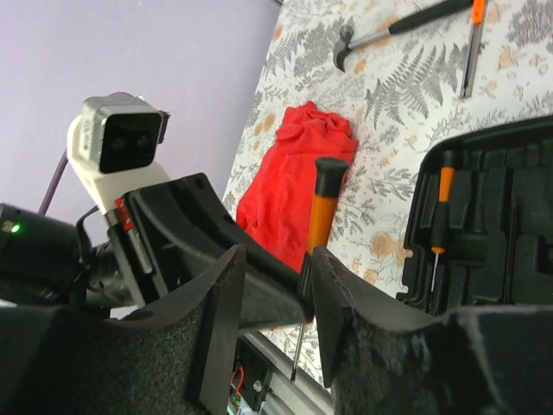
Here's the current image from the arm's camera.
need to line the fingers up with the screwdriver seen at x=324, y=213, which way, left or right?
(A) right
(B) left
A
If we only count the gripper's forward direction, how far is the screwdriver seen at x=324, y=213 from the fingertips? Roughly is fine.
2 centimetres
